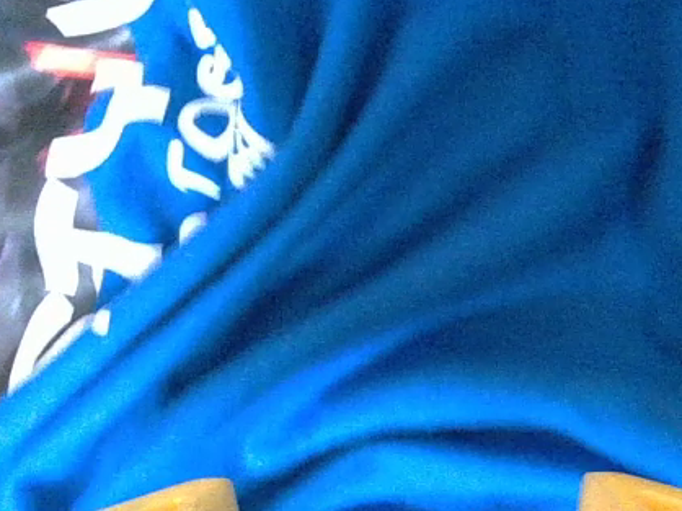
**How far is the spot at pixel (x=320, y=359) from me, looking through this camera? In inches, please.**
It's 5.0 inches away.

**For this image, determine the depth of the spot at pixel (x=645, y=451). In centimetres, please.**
That's 11.6 centimetres.

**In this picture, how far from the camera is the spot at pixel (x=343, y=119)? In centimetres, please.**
Depth: 13.3 centimetres.

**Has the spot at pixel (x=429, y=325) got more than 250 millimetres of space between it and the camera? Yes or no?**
no

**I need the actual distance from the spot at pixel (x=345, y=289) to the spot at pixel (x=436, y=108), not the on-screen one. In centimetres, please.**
I'd say 4.1 centimetres.

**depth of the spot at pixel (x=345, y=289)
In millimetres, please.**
131 millimetres from the camera.

